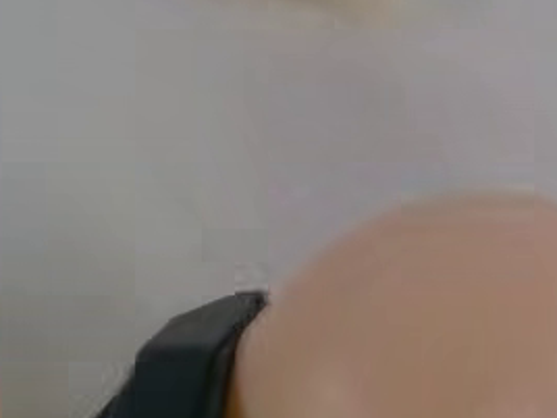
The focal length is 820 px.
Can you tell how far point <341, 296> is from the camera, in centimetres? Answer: about 7.6 cm
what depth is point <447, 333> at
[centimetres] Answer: about 7.0 cm
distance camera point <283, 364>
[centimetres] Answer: about 7.3 cm
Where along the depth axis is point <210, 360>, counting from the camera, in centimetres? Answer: about 7.6 cm
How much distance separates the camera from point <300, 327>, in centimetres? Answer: about 7.5 cm
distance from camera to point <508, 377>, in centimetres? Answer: about 6.7 cm
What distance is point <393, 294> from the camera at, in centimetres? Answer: about 7.4 cm
